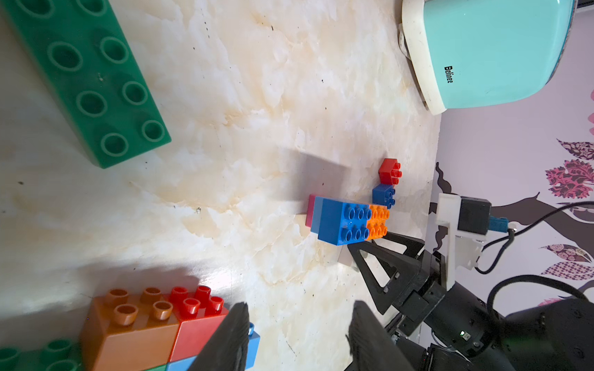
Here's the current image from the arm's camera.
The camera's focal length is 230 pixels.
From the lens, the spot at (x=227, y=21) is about 15.1 centimeters away.
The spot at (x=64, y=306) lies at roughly 10.7 centimeters from the camera.
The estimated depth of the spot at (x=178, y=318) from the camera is 11.9 centimeters.
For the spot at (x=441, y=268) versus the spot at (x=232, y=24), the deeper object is the spot at (x=441, y=268).
